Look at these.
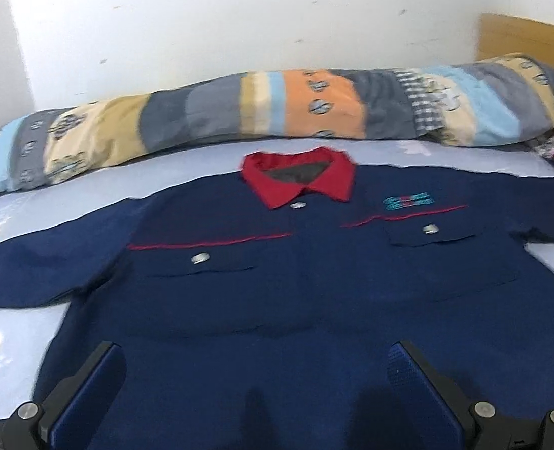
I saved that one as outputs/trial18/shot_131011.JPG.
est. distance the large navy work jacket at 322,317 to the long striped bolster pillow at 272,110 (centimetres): 50
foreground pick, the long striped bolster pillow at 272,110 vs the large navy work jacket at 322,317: large navy work jacket
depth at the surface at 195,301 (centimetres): 29
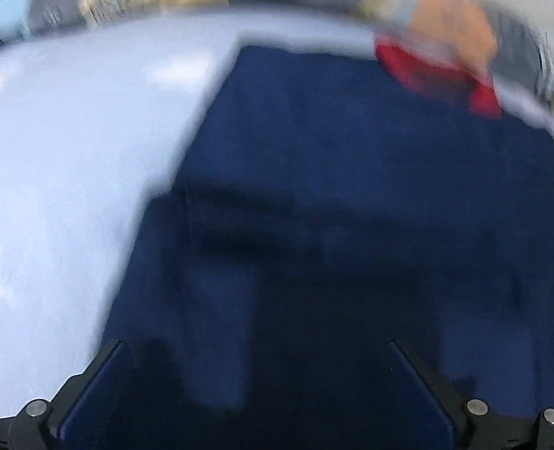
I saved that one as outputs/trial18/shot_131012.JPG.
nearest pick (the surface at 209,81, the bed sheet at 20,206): bed sheet at 20,206
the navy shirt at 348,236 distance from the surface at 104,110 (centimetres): 25
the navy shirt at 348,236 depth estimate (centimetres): 18
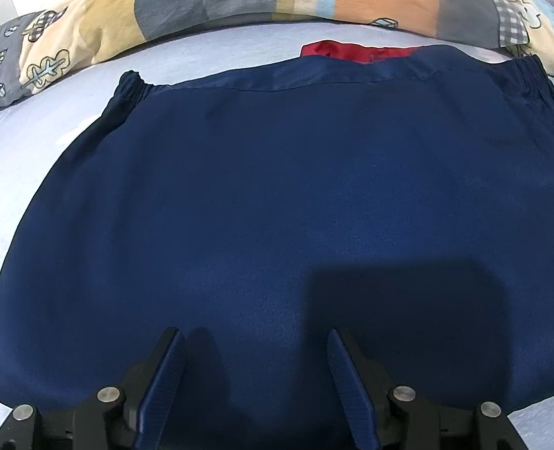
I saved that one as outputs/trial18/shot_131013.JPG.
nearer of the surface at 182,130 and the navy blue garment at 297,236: navy blue garment at 297,236
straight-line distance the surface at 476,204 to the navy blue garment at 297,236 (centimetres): 9
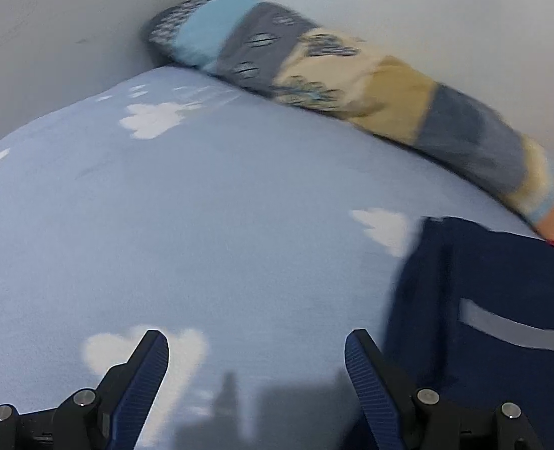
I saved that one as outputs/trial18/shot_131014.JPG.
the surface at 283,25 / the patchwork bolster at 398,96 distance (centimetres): 25
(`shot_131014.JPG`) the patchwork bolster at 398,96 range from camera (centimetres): 47
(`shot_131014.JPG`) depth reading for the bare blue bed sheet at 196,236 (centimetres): 27
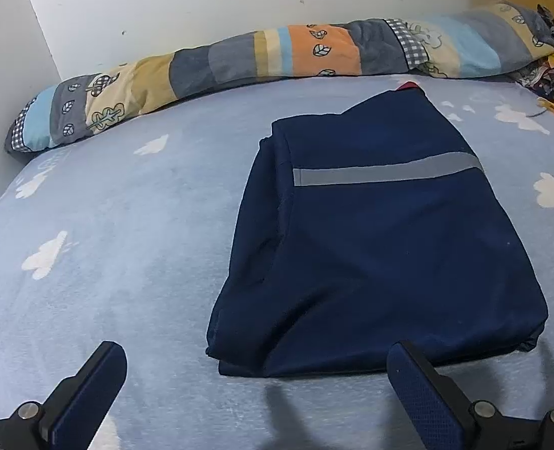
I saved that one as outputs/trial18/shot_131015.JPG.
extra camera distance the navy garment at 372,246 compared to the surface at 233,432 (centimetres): 6
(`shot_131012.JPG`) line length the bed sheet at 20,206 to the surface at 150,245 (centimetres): 14
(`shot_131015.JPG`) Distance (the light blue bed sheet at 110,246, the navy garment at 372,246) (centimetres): 29
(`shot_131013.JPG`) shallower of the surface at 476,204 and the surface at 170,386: surface at 170,386
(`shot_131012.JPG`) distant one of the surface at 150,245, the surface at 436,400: surface at 150,245
